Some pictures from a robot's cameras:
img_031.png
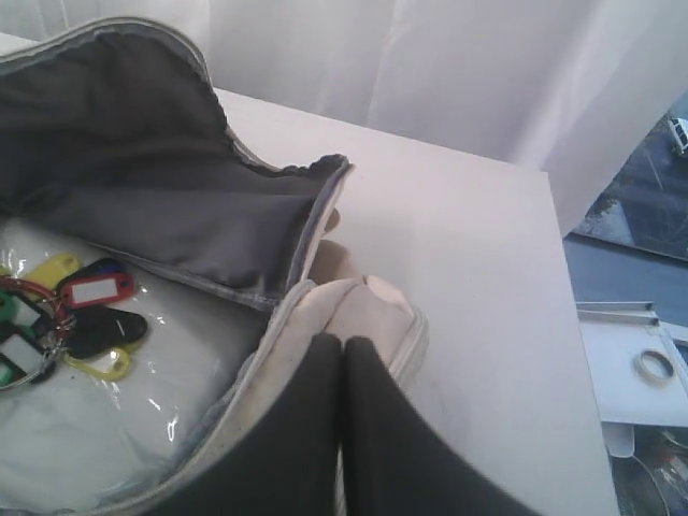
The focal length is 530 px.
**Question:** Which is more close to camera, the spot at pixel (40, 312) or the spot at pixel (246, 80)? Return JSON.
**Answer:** {"value": "spot at pixel (40, 312)"}

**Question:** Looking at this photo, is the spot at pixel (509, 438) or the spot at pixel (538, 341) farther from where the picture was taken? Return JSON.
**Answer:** {"value": "spot at pixel (538, 341)"}

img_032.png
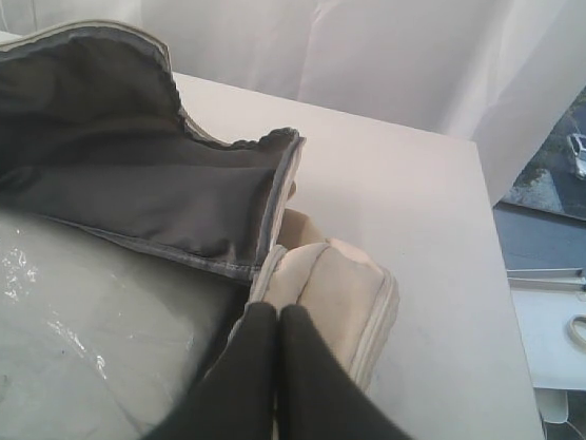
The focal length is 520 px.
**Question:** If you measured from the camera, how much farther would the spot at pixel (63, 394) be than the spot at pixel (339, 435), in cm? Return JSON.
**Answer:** {"value_cm": 27.2}

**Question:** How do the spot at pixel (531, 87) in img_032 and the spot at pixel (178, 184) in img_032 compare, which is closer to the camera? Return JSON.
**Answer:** {"value": "spot at pixel (178, 184) in img_032"}

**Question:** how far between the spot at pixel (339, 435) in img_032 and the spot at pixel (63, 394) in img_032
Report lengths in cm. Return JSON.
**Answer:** {"value_cm": 32.6}

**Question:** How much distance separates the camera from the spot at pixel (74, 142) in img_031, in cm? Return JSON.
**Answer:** {"value_cm": 40.9}

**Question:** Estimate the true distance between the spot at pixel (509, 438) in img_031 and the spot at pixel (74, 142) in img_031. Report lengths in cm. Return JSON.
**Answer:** {"value_cm": 43.7}

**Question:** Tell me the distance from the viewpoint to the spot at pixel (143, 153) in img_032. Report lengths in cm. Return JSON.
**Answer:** {"value_cm": 45.9}

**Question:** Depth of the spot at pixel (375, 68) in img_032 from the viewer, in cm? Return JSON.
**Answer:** {"value_cm": 77.8}

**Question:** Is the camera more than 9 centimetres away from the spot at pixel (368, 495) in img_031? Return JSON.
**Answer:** {"value": false}

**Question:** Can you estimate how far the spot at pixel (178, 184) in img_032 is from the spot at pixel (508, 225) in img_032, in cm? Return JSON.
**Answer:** {"value_cm": 149.8}

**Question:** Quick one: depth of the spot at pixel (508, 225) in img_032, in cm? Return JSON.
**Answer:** {"value_cm": 168.9}

